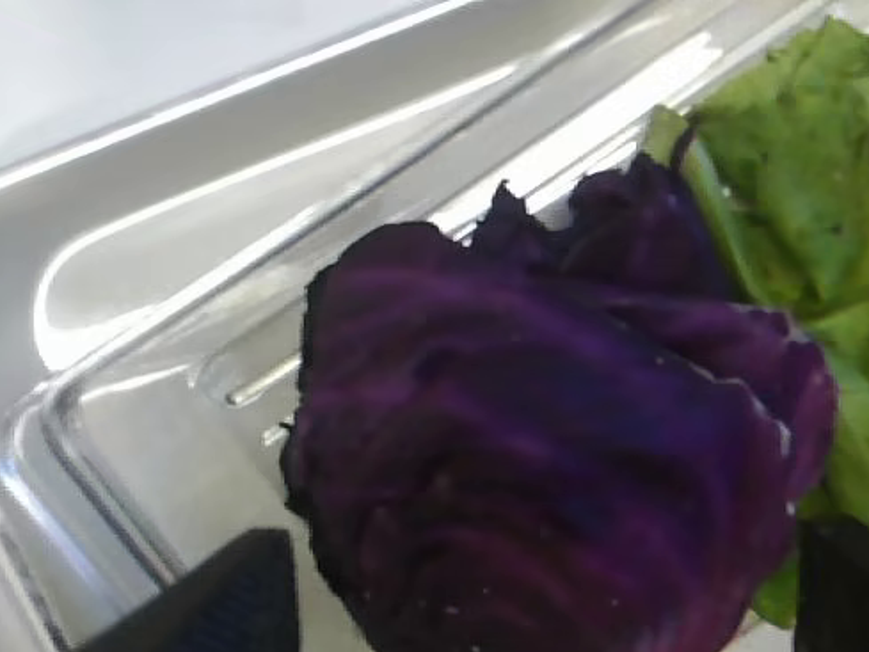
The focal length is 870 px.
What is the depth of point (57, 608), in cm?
18.5
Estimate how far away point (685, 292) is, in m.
0.159
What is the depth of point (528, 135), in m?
0.183
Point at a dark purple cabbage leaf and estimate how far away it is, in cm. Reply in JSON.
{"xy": [550, 466], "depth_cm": 15.0}
